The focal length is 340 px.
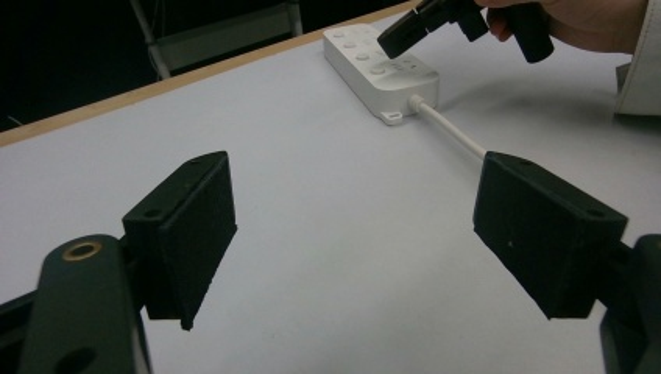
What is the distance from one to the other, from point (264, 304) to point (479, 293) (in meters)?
0.124

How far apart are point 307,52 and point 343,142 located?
250 mm

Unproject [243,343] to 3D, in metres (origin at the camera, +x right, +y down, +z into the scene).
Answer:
(-0.047, 0.085, 0.183)

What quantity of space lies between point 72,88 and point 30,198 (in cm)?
176.8

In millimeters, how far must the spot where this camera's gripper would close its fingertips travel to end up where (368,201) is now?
145

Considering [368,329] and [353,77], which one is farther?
[353,77]

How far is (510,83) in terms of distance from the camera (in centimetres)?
37.4

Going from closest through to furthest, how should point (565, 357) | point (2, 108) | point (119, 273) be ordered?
1. point (119, 273)
2. point (565, 357)
3. point (2, 108)

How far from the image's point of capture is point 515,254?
0.301ft

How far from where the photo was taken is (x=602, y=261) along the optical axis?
0.072 meters

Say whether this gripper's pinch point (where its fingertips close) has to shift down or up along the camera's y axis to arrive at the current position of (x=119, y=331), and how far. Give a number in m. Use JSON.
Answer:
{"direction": "down", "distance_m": 0.019}

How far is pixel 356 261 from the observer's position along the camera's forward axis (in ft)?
0.709

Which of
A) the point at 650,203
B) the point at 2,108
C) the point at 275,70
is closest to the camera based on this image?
the point at 650,203

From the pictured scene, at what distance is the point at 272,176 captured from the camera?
0.945 ft

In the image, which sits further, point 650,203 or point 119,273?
point 650,203

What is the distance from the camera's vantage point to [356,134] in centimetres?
32.5

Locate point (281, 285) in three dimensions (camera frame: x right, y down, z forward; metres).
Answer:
(-0.030, 0.060, 0.207)

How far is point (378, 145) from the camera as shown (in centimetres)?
30.8

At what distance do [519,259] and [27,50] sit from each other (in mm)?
2132

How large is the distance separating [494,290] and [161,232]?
18.5 cm

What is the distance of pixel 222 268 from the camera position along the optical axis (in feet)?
0.723

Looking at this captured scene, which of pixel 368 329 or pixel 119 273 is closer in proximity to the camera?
pixel 119 273

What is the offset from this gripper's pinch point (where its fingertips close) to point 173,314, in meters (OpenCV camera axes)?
(-0.045, 0.027, -0.036)

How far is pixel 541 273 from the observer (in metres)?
0.082

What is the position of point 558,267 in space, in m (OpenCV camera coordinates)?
(0.052, 0.018, 0.077)

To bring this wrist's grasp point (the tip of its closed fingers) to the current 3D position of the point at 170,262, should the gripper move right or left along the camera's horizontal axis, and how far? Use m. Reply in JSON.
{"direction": "left", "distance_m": 0.044}

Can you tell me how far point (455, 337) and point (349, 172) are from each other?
0.149 meters
